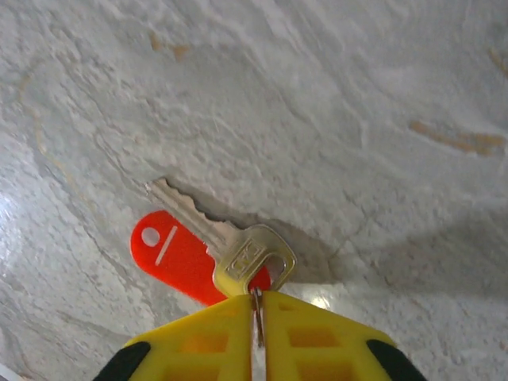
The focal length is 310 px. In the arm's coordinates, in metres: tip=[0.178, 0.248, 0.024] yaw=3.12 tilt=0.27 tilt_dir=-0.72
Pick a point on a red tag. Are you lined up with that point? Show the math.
Red tag: pixel (176, 257)
Spot straight below the gripper: (265, 287)
Gap right in the picture ~ -0.028 m
Gap up in the picture ~ 0.010 m
Picture right, in the arm's axes = (cos(yaw), sin(yaw)) = (cos(3.12), sin(3.12)) = (-1.000, 0.022)
Picture up, in the arm's axes = (-sin(yaw), cos(yaw)) = (-0.022, -1.000)
Move = gap right * picture right + gap up * picture up = -0.028 * (-1.000, 0.022) + 0.010 * (-0.022, -1.000) = (0.028, -0.011) m
Goal = tip + move = (0.178, 0.248) + (0.028, -0.011) = (0.206, 0.237) m
Distance to move = sqrt(0.028**2 + (-0.011)**2) = 0.030 m
Lined up (within 0.02 m)? 0.030 >= 0.02, so no
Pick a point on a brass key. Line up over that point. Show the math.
Brass key: pixel (248, 257)
Spot straight below the gripper: (265, 287)
Gap right in the picture ~ -0.004 m
Gap up in the picture ~ 0.013 m
Picture right, in the arm's axes = (cos(yaw), sin(yaw)) = (cos(3.12), sin(3.12)) = (-1.000, 0.022)
Picture up, in the arm's axes = (-sin(yaw), cos(yaw)) = (-0.022, -1.000)
Move = gap right * picture right + gap up * picture up = -0.004 * (-1.000, 0.022) + 0.013 * (-0.022, -1.000) = (0.004, -0.013) m
Goal = tip + move = (0.178, 0.248) + (0.004, -0.013) = (0.182, 0.235) m
Distance to move = sqrt(0.004**2 + (-0.013)**2) = 0.014 m
Lined up before moving (within 0.02 m)? 0.014 < 0.02, so yes
